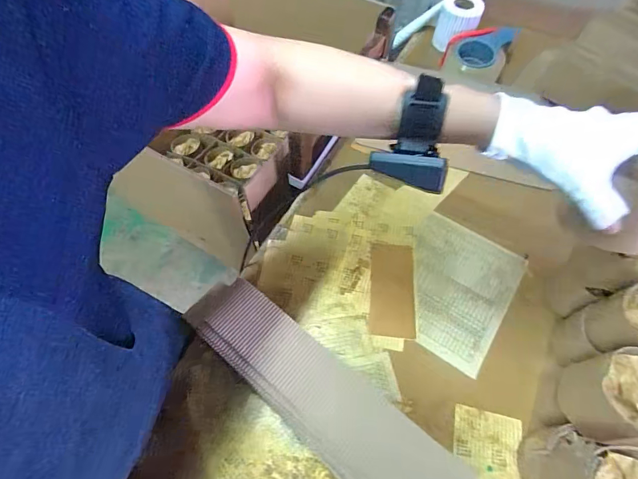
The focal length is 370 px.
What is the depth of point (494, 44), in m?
0.72
